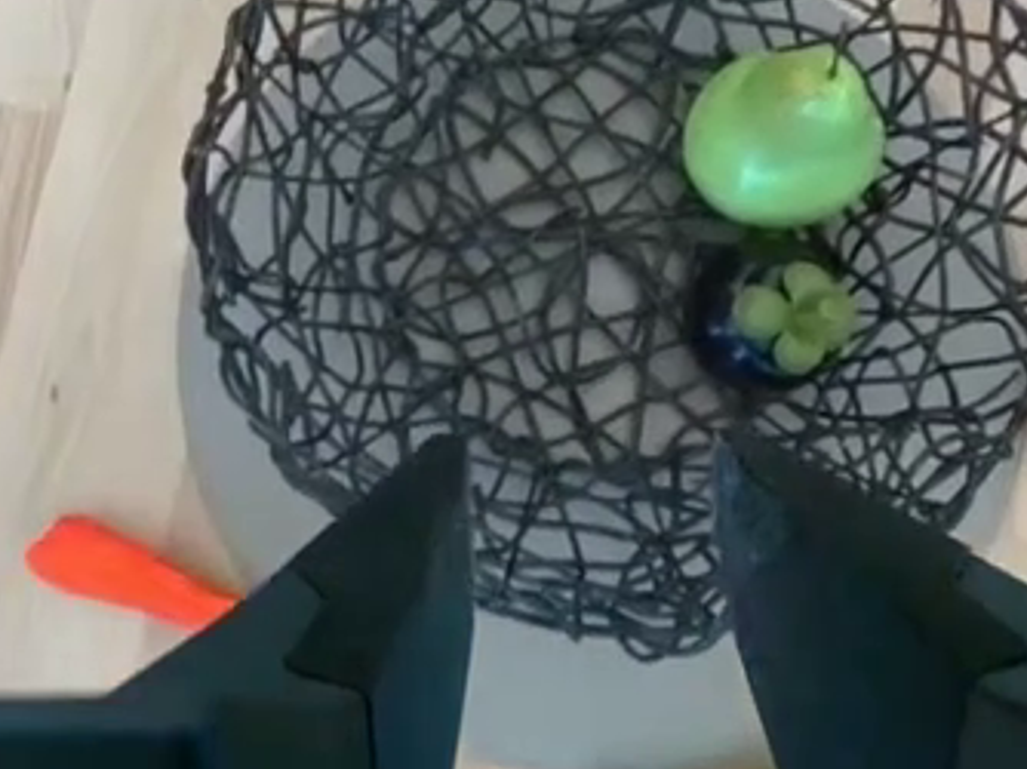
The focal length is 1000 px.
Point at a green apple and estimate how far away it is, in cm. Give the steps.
Pixel: (782, 127)
Edges: (687, 136), (884, 136)
Apparent size = 884 - 687 = 197 px
True size ≈ 7.6 cm
Distance from the camera = focal length * true size / apparent size = 1000 * 7.6 / 197 = 38.6 cm
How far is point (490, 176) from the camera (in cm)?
46.4
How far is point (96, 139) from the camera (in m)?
0.470
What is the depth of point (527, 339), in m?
0.443
